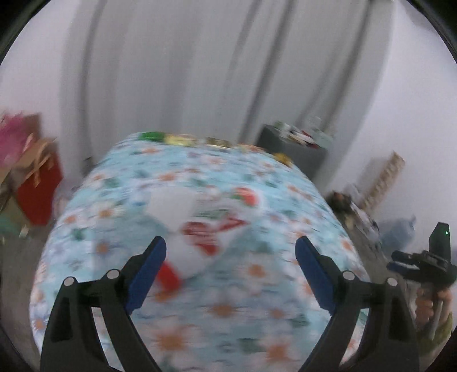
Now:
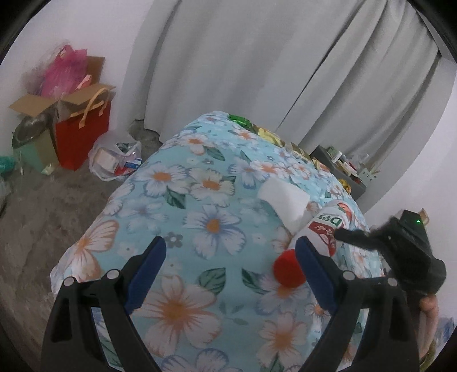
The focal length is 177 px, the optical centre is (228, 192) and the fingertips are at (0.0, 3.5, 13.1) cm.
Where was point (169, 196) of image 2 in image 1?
[74, 233]
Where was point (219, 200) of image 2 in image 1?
[109, 225]
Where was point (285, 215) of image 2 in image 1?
[169, 221]
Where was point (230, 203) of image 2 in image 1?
[119, 224]
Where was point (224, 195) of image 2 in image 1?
[114, 219]
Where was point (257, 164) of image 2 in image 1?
[154, 176]
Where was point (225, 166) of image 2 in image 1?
[119, 192]
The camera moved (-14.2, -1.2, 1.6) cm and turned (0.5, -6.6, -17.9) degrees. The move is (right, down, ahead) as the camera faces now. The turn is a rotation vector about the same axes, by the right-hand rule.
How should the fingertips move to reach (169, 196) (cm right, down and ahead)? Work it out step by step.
Match in image 1: (74, 233)
Lens distortion: too large to triangulate
Estimated depth ≈ 18.2 cm
Right of the camera ≈ -6.3 cm
Down from the camera ≈ 0.4 cm
Offset = (right, down, depth) - fingertips = (-6.3, 0.4, 18.2) - (0.0, 3.5, 13.1) = (-6.3, -3.1, 5.1) cm
Between the fingers? no
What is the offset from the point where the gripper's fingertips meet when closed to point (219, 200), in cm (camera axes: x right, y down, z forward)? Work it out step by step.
Match in image 1: (109, 225)
Lens distortion: too large to triangulate
Estimated depth ≈ 21.1 cm
Right of the camera = (x - centre x) * depth / focal length = (219 - 228) * 21.1 / 177 = -1.1 cm
Down from the camera = (y - centre y) * depth / focal length = (200 - 192) * 21.1 / 177 = 1.0 cm
Offset = (right, down, depth) - fingertips = (-1.1, 1.0, 21.1) - (0.0, 3.5, 13.1) = (-1.1, -2.5, 8.0) cm
Between the fingers? no
